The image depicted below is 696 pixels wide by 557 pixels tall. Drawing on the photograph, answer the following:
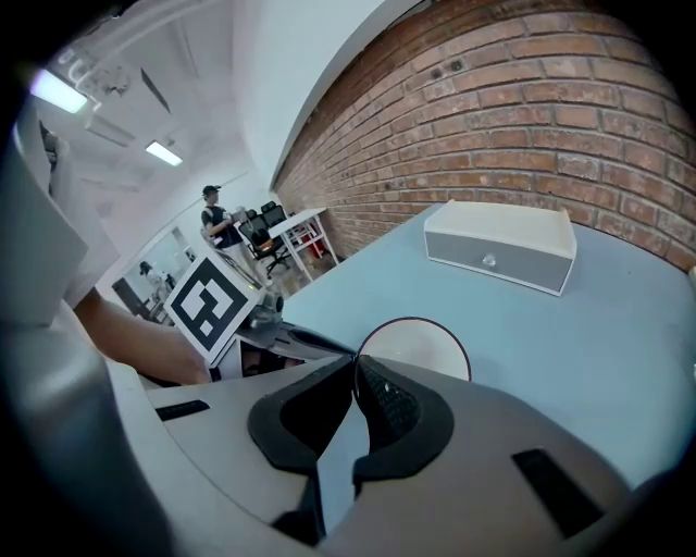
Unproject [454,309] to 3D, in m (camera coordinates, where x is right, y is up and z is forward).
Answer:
(0.142, -0.047, 0.212)

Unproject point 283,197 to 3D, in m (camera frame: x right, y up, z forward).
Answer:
(-1.447, 1.602, 2.996)

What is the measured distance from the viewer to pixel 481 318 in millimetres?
184

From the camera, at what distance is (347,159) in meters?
0.842

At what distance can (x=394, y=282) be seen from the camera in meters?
0.309

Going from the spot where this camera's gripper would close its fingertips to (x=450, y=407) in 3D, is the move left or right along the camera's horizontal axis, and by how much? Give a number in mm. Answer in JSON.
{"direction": "right", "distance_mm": 45}

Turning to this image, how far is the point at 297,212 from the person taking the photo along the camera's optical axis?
266.4 cm

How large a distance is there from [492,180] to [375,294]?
48.3 centimetres

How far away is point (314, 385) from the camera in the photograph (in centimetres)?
7.0

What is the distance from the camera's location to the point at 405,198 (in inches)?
27.34

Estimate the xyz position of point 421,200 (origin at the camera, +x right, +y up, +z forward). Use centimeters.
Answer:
(28.0, 31.8, 62.8)

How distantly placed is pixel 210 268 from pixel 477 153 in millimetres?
630

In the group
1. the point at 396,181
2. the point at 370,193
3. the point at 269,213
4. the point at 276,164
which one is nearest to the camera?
the point at 396,181

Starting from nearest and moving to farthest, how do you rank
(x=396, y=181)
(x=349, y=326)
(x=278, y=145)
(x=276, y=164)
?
(x=349, y=326) < (x=396, y=181) < (x=278, y=145) < (x=276, y=164)

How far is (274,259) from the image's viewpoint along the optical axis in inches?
112.42

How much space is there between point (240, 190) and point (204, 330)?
449.4cm

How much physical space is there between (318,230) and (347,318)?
1472mm

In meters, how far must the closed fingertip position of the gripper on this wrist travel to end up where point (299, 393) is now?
0.048

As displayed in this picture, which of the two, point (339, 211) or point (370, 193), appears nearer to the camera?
point (370, 193)

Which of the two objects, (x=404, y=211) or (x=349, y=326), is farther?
(x=404, y=211)

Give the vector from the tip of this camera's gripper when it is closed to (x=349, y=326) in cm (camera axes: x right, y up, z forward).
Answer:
(-0.1, -3.0, 15.6)

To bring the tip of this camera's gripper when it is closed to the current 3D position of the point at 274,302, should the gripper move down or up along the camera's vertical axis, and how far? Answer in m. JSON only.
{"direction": "up", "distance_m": 0.026}

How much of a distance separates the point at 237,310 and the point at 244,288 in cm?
1.6

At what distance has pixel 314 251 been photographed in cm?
238.4

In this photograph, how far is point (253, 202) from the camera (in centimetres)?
335.7

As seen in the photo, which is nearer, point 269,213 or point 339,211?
point 339,211

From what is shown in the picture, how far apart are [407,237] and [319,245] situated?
2.060 metres
